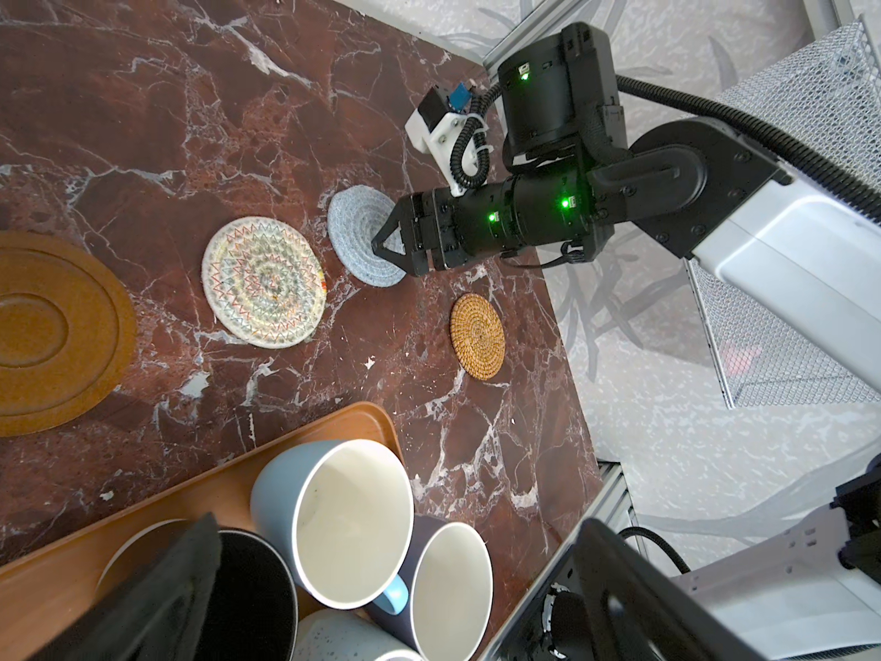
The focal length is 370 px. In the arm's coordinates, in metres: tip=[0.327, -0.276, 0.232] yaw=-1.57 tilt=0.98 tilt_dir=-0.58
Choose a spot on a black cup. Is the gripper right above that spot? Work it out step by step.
Black cup: pixel (251, 613)
Where the gripper would land: (190, 489)
Offset right in the picture ≈ 0.026 m
Offset up in the picture ≈ -0.058 m
Picture right, in the arm's axes = (cos(yaw), sin(yaw)) = (cos(-1.57), sin(-1.57)) = (0.001, -1.000)
Picture up, in the arm's axes = (-sin(yaw), cos(yaw)) = (1.000, 0.001)
Move = offset right × picture right + offset up × picture up = 0.026 × (0.001, -1.000) + (-0.058) × (1.000, 0.001) = (-0.058, -0.026) m
Target = tip + move = (0.327, -0.276) + (-0.058, -0.026) = (0.269, -0.302) m
Distance to move = √((-0.058)² + (-0.026)²) = 0.064 m
Lined up (within 0.02 m)? 0.064 ≥ 0.02, so no
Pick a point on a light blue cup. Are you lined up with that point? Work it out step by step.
Light blue cup: pixel (332, 513)
Where the gripper would land: (190, 489)
Offset right in the picture ≈ 0.095 m
Offset up in the picture ≈ -0.020 m
Picture right, in the arm's axes = (cos(yaw), sin(yaw)) = (cos(-1.57), sin(-1.57)) = (0.001, -1.000)
Picture up, in the arm's axes = (-sin(yaw), cos(yaw)) = (1.000, 0.001)
Move = offset right × picture right + offset up × picture up = 0.095 × (0.001, -1.000) + (-0.020) × (1.000, 0.001) = (-0.020, -0.095) m
Target = tip + move = (0.327, -0.276) + (-0.020, -0.095) = (0.307, -0.371) m
Distance to move = √((-0.020)² + (-0.095)²) = 0.097 m
Lined up (within 0.02 m)? 0.097 ≥ 0.02, so no
